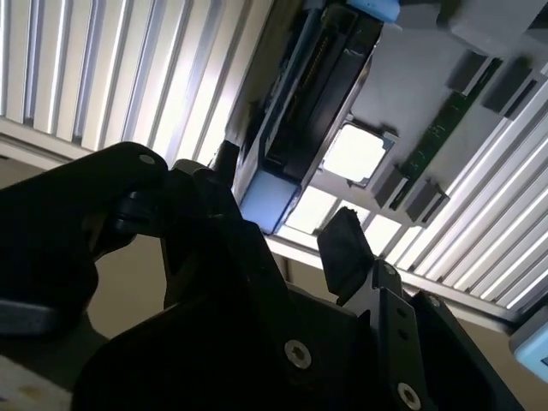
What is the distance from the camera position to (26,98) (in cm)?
28.5

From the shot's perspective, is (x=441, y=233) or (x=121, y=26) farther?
(x=441, y=233)

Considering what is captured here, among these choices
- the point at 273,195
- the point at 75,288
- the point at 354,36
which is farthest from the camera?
the point at 273,195

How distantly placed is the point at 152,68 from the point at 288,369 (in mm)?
269

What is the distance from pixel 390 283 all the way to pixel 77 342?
0.090m

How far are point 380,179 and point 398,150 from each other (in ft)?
0.098

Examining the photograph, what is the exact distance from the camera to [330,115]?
13.1 centimetres

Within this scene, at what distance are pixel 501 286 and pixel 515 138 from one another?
0.594 ft

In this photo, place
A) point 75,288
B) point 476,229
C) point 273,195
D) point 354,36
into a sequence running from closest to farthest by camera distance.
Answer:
1. point 75,288
2. point 354,36
3. point 273,195
4. point 476,229

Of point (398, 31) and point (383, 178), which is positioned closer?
point (398, 31)

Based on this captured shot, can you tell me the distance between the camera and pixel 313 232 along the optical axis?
1.143ft

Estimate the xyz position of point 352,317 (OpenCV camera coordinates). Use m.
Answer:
(0.022, 0.031, 0.093)

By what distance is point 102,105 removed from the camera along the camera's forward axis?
286 millimetres

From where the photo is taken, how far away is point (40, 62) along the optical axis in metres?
0.269

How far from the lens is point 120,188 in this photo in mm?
88

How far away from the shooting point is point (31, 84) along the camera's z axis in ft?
0.914

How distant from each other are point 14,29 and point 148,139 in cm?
12.4

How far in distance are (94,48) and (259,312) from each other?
0.277m

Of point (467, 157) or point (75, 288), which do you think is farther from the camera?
point (467, 157)

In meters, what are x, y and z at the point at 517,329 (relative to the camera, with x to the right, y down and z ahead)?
(0.303, 0.155, 0.415)

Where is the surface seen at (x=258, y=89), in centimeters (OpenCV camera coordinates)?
(-1.2, -9.2, 27.1)

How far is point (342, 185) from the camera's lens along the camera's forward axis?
313mm

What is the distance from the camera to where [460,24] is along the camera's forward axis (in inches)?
4.91
